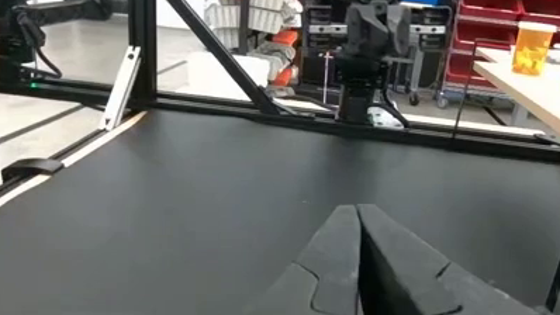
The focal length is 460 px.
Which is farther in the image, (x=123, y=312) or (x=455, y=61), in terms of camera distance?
(x=455, y=61)

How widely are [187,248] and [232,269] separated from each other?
51mm

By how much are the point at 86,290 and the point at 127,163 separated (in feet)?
0.791

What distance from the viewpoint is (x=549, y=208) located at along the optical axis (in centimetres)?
54.8

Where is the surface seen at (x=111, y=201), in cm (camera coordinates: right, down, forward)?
(-17.3, 4.6, 48.4)

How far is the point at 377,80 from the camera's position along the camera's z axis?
73.1 cm

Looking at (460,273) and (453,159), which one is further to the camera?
(453,159)

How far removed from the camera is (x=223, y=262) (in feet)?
1.320

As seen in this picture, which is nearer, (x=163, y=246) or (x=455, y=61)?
(x=163, y=246)

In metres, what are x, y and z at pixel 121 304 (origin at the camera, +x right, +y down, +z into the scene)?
(-0.116, 0.108, 0.347)

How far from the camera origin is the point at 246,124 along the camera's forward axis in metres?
0.744

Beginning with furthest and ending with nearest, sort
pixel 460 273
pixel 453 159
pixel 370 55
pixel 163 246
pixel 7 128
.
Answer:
pixel 7 128
pixel 453 159
pixel 370 55
pixel 163 246
pixel 460 273

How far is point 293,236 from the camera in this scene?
449 millimetres

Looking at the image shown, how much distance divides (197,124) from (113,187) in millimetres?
236

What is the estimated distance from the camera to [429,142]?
2.376 ft

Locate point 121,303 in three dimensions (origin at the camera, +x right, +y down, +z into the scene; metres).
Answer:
(-0.116, 0.107, 0.347)

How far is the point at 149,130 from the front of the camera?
2.271ft

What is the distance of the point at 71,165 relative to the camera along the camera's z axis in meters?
0.561

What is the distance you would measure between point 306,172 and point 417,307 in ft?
1.746

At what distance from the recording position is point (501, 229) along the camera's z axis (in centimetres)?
49.1

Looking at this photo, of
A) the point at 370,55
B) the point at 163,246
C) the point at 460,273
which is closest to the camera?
the point at 460,273

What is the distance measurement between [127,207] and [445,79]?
4.095 meters

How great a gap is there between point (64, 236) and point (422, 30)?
47.0cm
